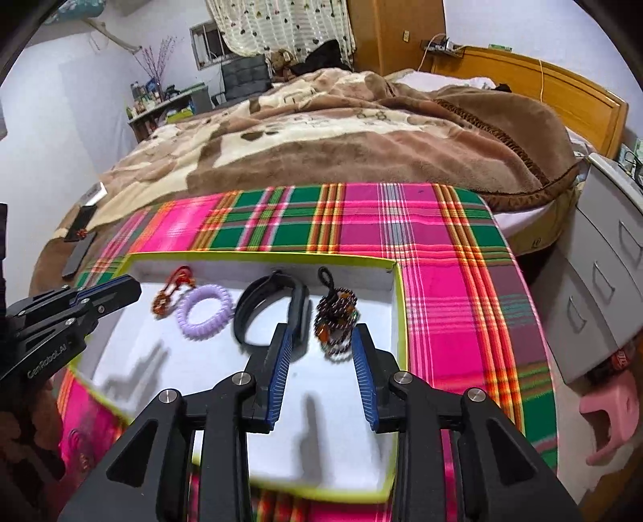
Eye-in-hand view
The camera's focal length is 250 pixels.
Q: Please verify whether the lens is less than 100 cm from the spot at [274, 76]. Yes or no?
A: No.
Q: Please verify whether the lens is less than 5 cm from the spot at [510, 372]. Yes or no?
A: No.
Q: Please verify whether the lens is less than 18 cm from the spot at [382, 176]. Yes or no?
A: No.
Q: Please verify whether the lens is less than 40 cm from the spot at [113, 339]. Yes or no?
A: Yes.
